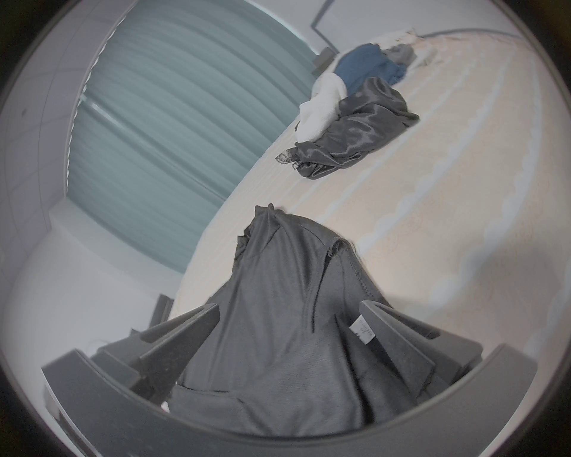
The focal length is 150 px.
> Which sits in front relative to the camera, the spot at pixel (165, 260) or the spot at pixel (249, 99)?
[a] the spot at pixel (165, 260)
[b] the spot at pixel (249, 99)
b
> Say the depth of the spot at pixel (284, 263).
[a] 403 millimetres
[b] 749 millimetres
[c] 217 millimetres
c
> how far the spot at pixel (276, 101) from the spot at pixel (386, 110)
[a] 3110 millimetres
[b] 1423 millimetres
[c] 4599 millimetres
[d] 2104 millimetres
b
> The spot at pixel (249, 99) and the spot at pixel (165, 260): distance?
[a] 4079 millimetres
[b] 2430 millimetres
b
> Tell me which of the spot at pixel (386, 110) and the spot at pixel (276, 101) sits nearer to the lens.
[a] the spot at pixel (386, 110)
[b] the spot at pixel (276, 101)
a
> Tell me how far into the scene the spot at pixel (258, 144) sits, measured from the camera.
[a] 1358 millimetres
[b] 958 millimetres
a
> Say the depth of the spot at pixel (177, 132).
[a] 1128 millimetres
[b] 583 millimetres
a
